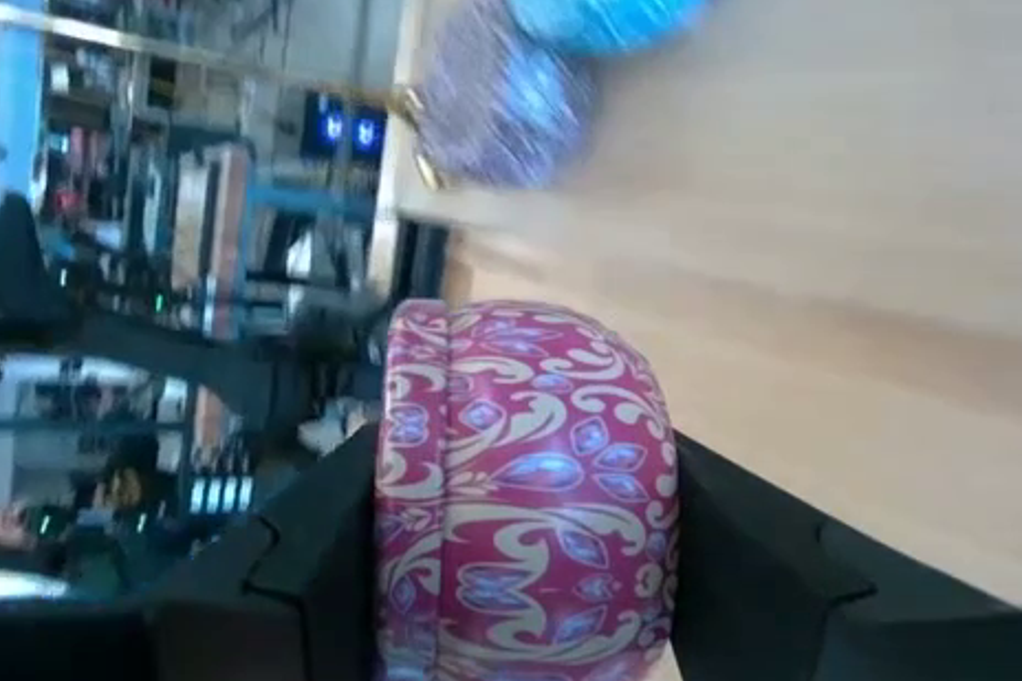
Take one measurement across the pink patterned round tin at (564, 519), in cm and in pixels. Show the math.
Real span ~ 3.6 cm
Edge pixels: (374, 516), (674, 522)
Span in pixels = sqrt((674 - 374)**2 + (522 - 516)**2) = 300 px
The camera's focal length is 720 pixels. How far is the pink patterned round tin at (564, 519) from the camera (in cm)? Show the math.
Distance from the camera = focal length * real span / span in pixels = 720 * 3.6 / 300 = 8.6 cm
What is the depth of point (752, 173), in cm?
17.7
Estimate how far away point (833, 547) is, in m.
0.070
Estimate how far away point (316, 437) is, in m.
0.647
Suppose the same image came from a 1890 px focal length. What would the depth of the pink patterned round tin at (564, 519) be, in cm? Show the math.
Distance from the camera = focal length * real span / span in pixels = 1890 * 3.6 / 300 = 22.7 cm
